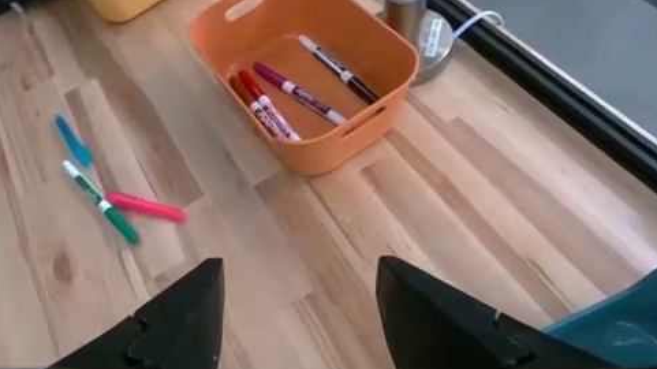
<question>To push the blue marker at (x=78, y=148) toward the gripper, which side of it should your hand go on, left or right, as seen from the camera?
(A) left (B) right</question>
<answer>(A)</answer>
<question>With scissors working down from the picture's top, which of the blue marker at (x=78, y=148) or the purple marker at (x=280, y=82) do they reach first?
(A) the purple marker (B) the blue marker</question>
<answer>(A)</answer>
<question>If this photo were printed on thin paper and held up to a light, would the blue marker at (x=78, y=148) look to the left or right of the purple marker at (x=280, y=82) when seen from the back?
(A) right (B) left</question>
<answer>(A)</answer>
